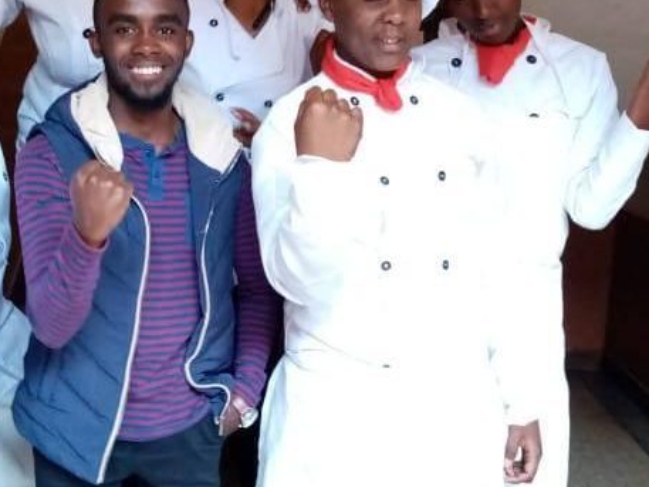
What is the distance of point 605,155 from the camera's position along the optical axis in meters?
2.18

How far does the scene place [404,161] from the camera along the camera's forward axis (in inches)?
73.6

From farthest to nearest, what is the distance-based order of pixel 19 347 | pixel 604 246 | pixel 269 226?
pixel 604 246 > pixel 19 347 > pixel 269 226

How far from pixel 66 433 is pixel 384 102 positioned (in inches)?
31.7

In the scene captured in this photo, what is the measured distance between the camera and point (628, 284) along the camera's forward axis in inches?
203

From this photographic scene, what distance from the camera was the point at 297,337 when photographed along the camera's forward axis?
1.92 meters

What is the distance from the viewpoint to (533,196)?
7.27 ft

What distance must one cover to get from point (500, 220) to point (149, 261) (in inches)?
26.1

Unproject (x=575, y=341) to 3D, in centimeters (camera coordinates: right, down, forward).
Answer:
(123, 48, 536)

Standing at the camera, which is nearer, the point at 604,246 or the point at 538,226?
the point at 538,226

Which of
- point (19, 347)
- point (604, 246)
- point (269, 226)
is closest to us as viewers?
point (269, 226)

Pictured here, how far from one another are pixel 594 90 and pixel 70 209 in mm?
1130

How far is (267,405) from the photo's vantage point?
2.00 metres

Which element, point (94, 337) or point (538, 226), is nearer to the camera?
point (94, 337)

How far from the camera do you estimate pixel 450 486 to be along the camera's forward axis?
191 cm

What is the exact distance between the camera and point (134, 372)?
188cm

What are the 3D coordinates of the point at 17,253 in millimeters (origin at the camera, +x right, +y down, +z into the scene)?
(-855, 28, 2933)

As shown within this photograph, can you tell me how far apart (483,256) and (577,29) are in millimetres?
1652

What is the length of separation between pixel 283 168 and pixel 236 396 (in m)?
0.47

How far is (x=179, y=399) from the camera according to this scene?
1.91 metres

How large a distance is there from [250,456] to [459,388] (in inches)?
42.8

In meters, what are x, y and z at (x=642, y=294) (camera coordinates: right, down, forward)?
(1.43, 0.23, 4.97)

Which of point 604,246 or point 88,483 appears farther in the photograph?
point 604,246
